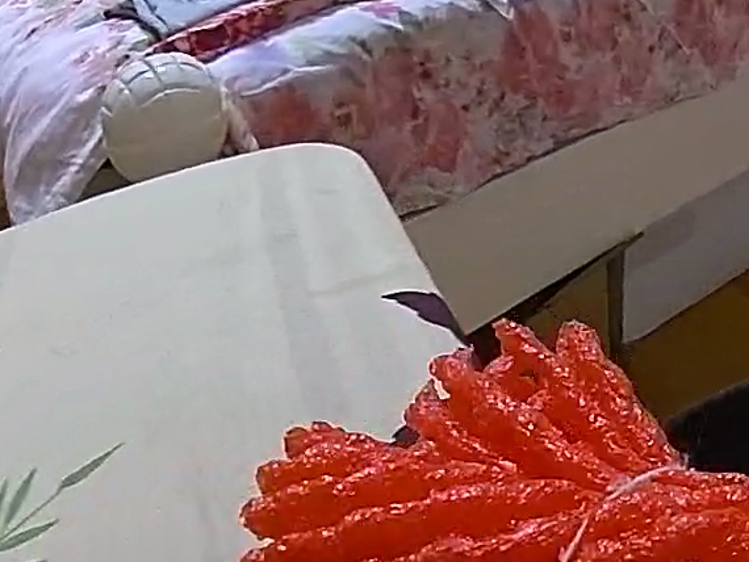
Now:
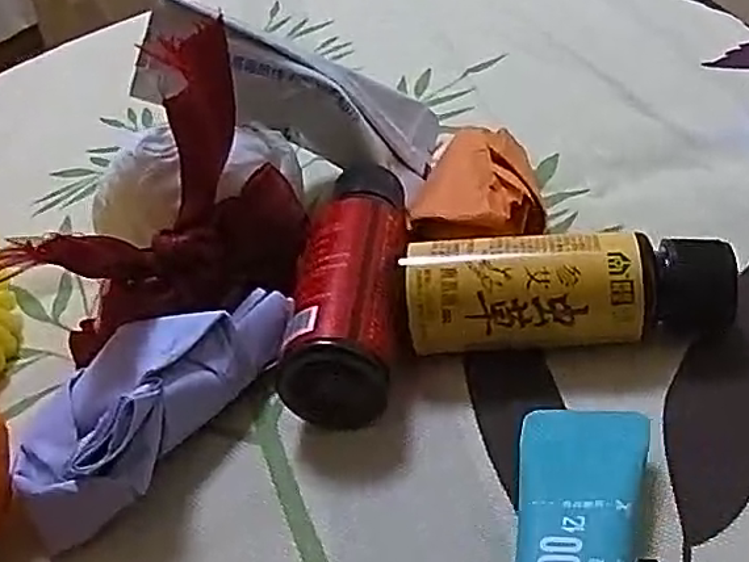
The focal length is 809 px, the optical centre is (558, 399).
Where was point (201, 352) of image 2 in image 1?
out of view
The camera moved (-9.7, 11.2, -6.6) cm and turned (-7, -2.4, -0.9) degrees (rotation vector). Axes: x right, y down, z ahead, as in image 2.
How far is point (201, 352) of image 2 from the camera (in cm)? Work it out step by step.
Match in image 1: out of view, so can't triangulate
Depth by eye ~ 15.4 cm
